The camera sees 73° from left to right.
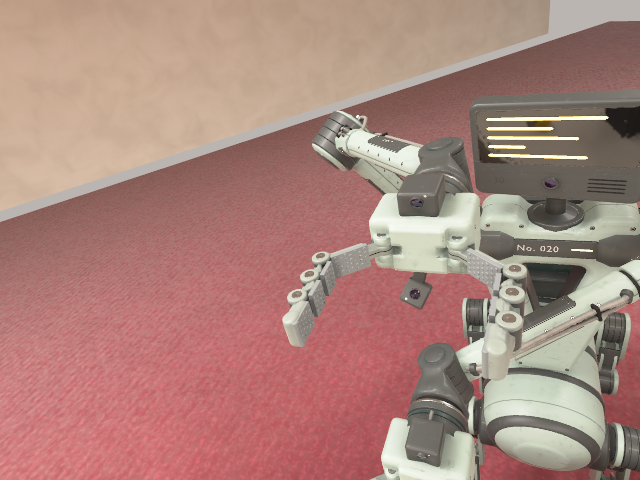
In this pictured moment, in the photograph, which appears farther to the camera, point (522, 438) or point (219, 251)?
point (219, 251)

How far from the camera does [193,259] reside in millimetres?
3157

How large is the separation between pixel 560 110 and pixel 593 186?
149 millimetres

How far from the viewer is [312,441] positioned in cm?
172.0

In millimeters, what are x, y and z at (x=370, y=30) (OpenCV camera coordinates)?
(687, -2849, 5829)

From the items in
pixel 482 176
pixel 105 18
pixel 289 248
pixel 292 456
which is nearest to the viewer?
pixel 482 176

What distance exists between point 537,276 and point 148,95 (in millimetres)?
5140

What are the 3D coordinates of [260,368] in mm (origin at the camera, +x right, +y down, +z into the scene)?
(-293, 633, 2110)

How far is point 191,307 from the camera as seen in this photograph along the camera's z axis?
2.659 m

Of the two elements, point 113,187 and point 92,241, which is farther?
point 113,187

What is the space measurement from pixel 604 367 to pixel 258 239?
2381mm

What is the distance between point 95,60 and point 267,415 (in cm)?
465.7

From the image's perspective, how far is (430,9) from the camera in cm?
601.9

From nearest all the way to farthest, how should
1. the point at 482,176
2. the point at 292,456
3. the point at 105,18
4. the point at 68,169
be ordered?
1. the point at 482,176
2. the point at 292,456
3. the point at 105,18
4. the point at 68,169

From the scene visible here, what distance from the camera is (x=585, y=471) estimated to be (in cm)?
142.1

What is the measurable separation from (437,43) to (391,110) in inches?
74.29

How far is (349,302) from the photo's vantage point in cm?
238.7

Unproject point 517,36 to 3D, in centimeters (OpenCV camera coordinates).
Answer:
(310.2, -319.6, 673.3)

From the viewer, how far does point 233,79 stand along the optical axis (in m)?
5.443

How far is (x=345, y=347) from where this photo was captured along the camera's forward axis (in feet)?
6.921

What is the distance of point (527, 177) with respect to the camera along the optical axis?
2.465 ft

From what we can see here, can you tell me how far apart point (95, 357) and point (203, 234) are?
1.290 metres

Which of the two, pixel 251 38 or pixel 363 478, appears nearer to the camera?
pixel 363 478
